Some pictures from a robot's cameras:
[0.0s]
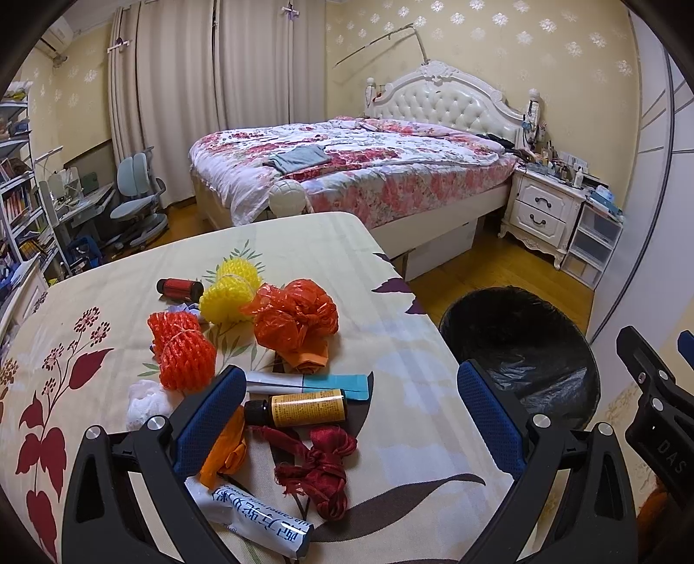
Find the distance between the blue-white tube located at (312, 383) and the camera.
The camera is 0.189 m from the blue-white tube located at (312, 383).
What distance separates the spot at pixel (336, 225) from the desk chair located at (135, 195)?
Around 2.447 m, point to point.
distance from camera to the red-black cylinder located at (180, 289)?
It's roughly 0.259 m from the lens.
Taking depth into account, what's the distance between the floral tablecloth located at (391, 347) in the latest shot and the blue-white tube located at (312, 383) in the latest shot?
Straight line: 0.078 m.
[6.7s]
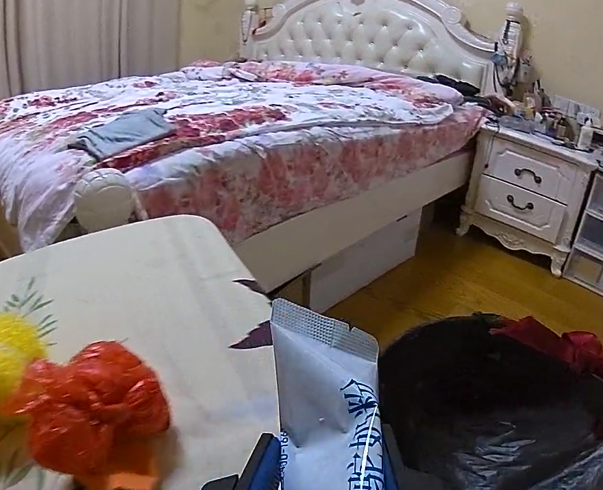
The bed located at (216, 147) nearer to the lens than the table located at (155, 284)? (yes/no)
no
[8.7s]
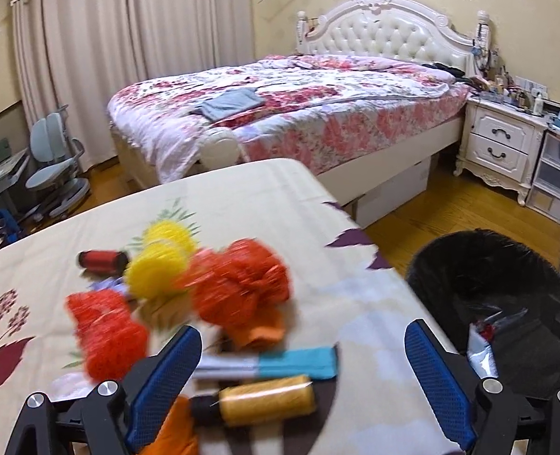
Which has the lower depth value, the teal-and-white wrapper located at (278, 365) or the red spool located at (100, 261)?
The teal-and-white wrapper, I think.
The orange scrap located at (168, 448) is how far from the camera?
Approximately 0.105 m.
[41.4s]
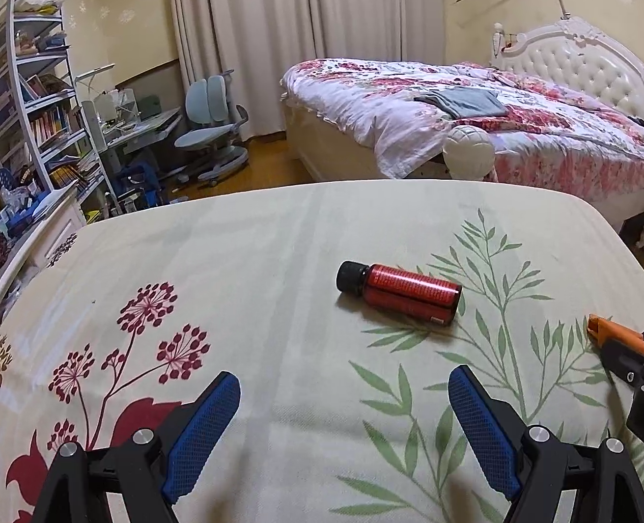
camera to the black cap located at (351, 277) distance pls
Depth: 0.171 m.
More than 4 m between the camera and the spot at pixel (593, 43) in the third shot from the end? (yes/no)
no
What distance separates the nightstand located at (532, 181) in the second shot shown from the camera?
Somewhere near 1.597 m.
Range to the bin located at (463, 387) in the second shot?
0.410 m, roughly.
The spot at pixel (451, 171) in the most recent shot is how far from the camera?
Looks like 0.469 m.
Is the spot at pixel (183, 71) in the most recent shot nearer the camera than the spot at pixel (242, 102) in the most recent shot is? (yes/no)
yes
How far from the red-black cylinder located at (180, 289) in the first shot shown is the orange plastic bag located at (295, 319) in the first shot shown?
roughly 0.164 m
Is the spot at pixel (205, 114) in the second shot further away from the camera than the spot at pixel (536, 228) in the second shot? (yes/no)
no
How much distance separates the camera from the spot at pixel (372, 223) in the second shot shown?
1.285 m, roughly.
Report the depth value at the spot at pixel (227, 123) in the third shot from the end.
The spot at pixel (227, 123) in the third shot from the end sits about 0.865 m away.
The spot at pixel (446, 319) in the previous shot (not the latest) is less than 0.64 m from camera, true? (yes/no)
yes
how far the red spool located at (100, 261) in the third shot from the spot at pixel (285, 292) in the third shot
0.190 m or so.
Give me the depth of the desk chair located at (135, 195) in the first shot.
Approximately 1.721 m.
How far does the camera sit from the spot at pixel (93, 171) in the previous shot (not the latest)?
Its depth is about 2.410 m.
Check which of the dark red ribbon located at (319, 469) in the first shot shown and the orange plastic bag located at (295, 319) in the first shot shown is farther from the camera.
Probably the orange plastic bag.
